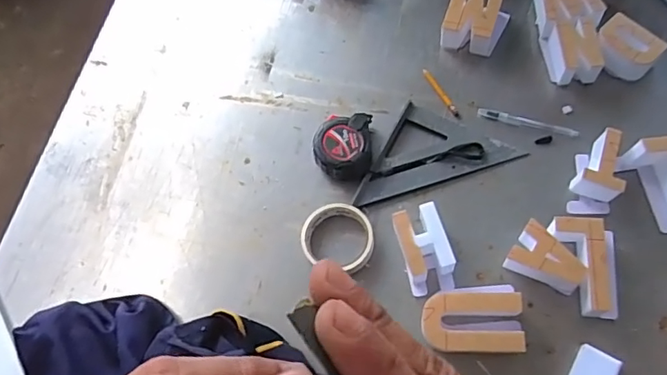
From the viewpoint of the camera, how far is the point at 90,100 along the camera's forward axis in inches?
32.91

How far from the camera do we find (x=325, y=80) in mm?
802

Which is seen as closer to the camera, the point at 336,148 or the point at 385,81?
the point at 336,148

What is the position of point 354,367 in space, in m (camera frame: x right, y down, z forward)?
(0.006, 0.048, 0.141)

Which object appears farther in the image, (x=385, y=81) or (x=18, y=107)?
(x=18, y=107)

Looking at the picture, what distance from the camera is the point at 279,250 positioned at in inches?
27.10

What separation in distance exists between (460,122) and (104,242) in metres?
0.519

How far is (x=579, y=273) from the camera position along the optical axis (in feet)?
1.933

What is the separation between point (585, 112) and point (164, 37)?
659mm

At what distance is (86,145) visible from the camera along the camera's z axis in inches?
31.69

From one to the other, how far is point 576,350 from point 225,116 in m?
0.569

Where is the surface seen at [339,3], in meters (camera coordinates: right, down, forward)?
(0.010, -0.303, 0.862)

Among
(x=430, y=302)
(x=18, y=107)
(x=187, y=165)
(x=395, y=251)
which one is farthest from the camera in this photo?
(x=18, y=107)

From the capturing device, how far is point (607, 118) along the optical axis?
0.718 meters

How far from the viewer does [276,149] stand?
758mm

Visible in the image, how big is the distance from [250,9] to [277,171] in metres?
0.310

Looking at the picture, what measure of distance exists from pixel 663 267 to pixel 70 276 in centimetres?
77.2

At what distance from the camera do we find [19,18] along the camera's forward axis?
209.6 centimetres

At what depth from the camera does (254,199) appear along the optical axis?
0.732 meters

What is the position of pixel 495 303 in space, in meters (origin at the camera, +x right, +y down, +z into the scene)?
(0.185, 0.133, 0.588)

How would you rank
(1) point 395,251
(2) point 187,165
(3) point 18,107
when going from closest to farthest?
1. (1) point 395,251
2. (2) point 187,165
3. (3) point 18,107

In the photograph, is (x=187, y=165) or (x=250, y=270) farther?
(x=187, y=165)

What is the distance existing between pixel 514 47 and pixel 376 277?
0.421m
